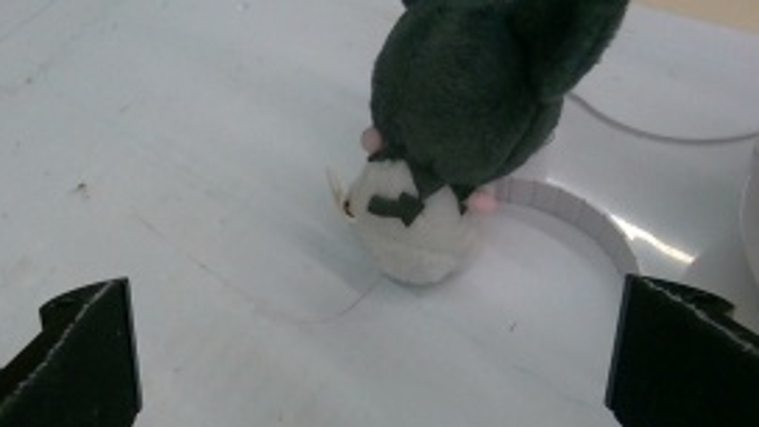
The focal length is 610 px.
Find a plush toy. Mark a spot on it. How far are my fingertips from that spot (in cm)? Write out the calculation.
Where the fingertips would meet: pixel (356, 322), depth ≈ 11.2 cm
Plush toy: pixel (484, 60), depth ≈ 17.6 cm
Ahead = object depth - fingertip depth = 17.6 - 11.2 = 6.4 cm
Right of the fingertips ≈ 4.2 cm
Down from the fingertips ≈ -7.2 cm
Total distance = √(ahead² + right² + down²) = √(6.4² + 4.2² + (-7.2)²) = 10.5 cm
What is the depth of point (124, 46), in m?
0.38
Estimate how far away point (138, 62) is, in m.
0.36
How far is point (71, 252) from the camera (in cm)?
29.2
